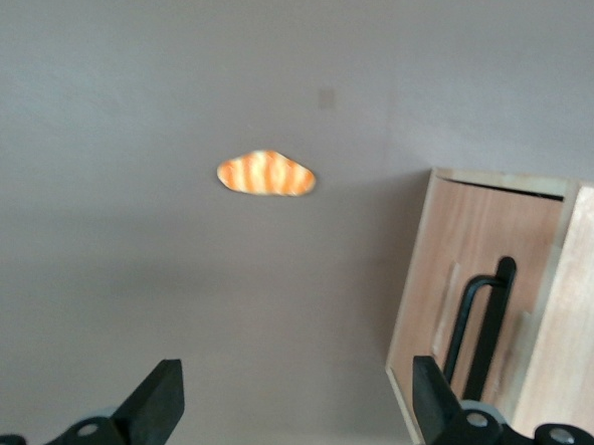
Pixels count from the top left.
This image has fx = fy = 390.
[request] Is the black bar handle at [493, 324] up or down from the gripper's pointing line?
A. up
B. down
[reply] B
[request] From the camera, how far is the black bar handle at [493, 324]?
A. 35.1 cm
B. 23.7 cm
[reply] A
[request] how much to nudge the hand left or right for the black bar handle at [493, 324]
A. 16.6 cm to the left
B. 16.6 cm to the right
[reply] B
